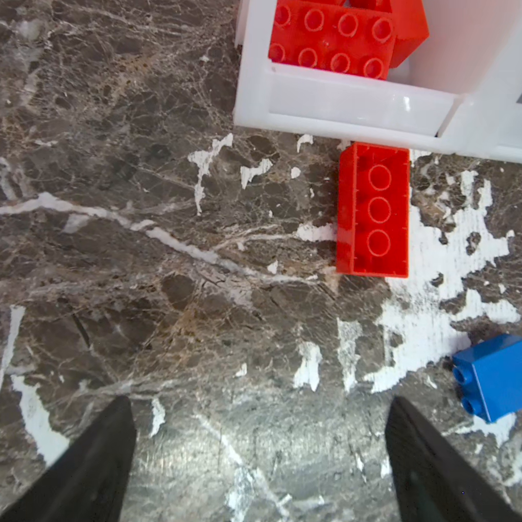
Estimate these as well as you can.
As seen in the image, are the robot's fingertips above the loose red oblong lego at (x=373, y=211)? No.
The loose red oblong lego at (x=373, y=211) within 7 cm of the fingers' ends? No.
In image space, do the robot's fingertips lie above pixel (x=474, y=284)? No.
